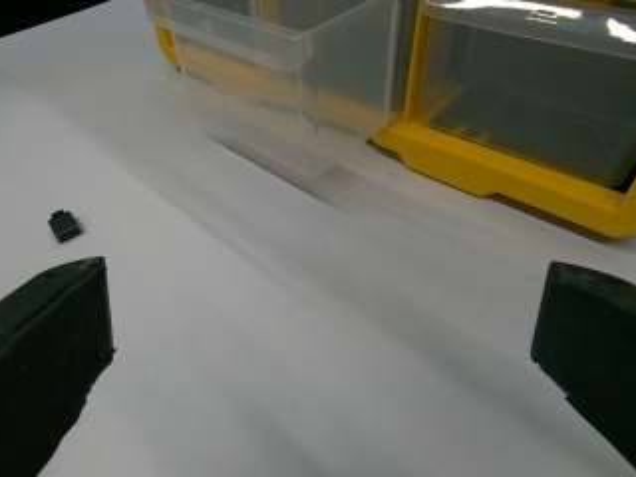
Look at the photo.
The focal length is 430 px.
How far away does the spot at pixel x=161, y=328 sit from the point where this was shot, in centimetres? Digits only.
20
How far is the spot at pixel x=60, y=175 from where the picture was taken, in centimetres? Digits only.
29
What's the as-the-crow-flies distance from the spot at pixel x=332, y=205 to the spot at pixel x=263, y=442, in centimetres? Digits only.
14
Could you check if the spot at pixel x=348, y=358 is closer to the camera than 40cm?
yep
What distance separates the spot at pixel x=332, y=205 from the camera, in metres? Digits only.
0.26
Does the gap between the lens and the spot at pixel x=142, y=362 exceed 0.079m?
yep
